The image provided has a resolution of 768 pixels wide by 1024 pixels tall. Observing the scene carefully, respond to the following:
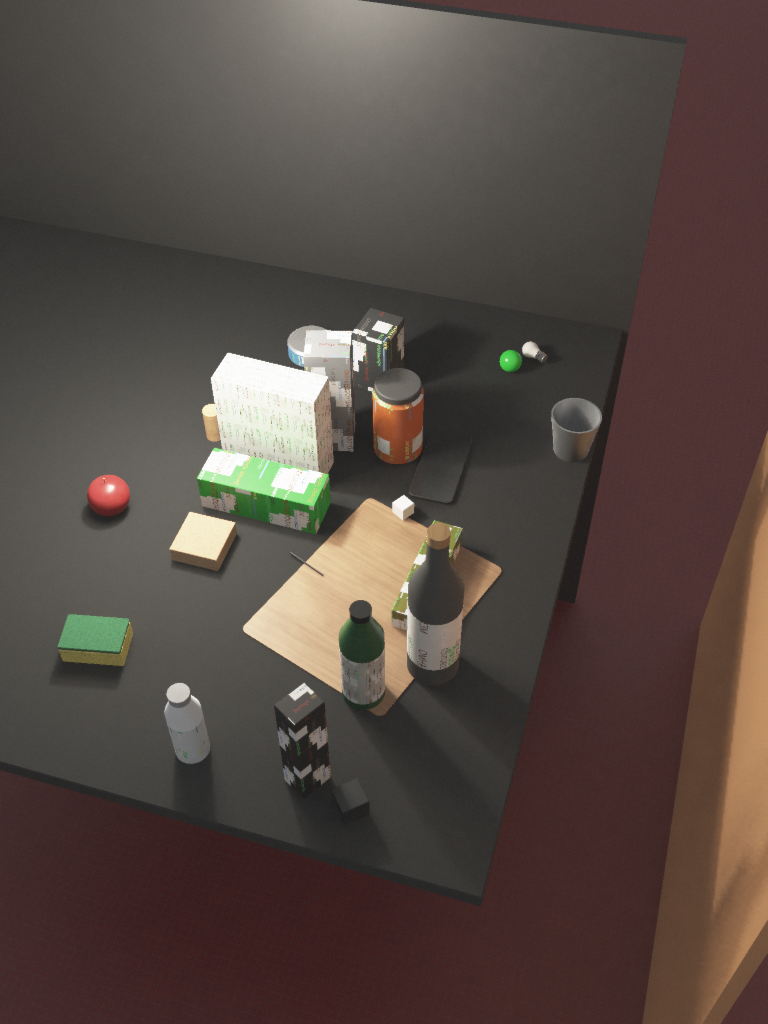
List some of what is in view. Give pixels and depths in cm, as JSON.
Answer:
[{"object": "box", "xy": [303, 740], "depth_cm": 146.2}]

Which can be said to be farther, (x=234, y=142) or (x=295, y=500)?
(x=234, y=142)

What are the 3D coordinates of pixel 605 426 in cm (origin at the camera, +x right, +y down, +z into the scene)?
(45.4, -17.5, 238.7)

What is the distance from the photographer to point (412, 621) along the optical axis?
1.588 meters

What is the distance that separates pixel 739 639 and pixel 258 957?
1117 millimetres

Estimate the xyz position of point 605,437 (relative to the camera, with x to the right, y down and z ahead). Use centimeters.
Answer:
(45.9, -15.4, 240.9)

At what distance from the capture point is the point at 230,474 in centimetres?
186.2

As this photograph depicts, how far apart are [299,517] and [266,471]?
9.3 centimetres

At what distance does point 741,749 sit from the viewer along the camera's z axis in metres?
1.728

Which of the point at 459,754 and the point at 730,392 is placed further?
the point at 730,392

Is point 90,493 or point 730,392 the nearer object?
point 90,493

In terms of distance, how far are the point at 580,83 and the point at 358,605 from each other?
3.083 ft

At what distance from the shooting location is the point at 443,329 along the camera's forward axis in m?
2.196

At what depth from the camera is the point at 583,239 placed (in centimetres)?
207.1

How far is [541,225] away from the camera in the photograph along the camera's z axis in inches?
81.70

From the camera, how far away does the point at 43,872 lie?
240.6 cm

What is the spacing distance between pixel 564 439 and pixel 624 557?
42.83 inches

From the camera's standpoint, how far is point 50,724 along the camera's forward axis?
5.394 feet
